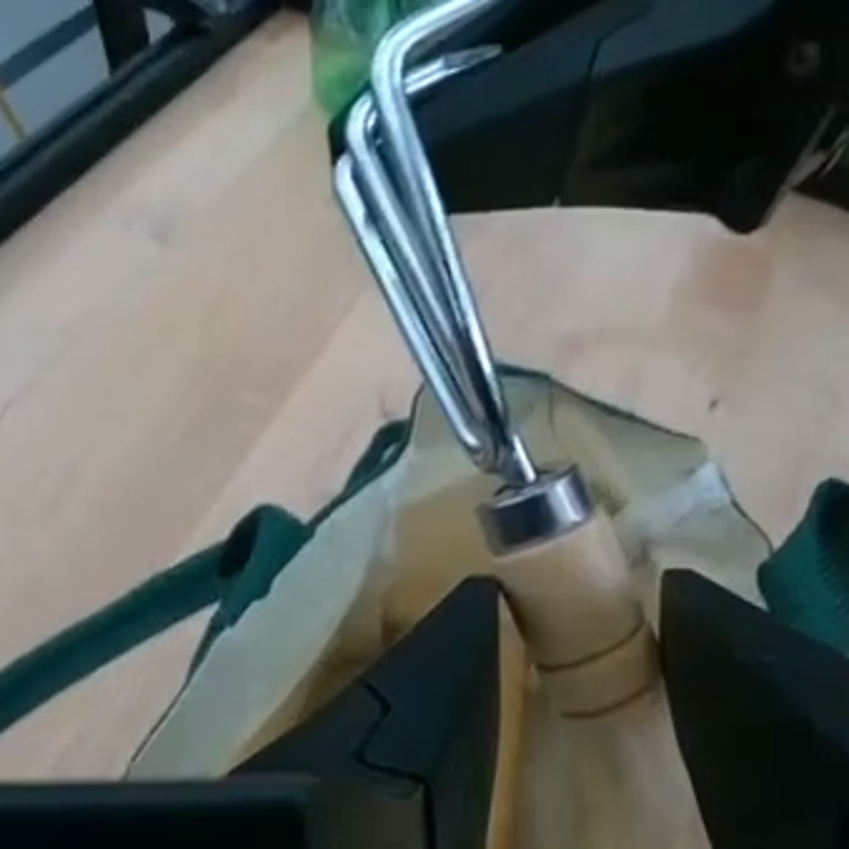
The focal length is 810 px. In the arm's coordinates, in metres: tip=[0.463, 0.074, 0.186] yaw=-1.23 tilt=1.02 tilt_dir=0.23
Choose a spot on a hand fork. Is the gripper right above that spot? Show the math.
Hand fork: pixel (439, 326)
Going straight down, the gripper lands at: (572, 600)
Offset right in the image ≈ -0.021 m
Offset up in the image ≈ 0.031 m
Image right, in the arm's axes = (cos(yaw), sin(yaw)) = (cos(-1.23), sin(-1.23)) = (0.334, -0.942)
Image up, in the arm's axes = (-sin(yaw), cos(yaw)) = (0.942, 0.334)
Move = offset right * image right + offset up * image up = -0.021 * (0.334, -0.942) + 0.031 * (0.942, 0.334) = (0.022, 0.030) m
Target = tip + move = (0.463, 0.074) + (0.022, 0.030) = (0.485, 0.104) m
Distance to move = sqrt(0.022^2 + 0.030^2) = 0.037 m
Lined up (within 0.02 m)? 0.037 >= 0.02, so no
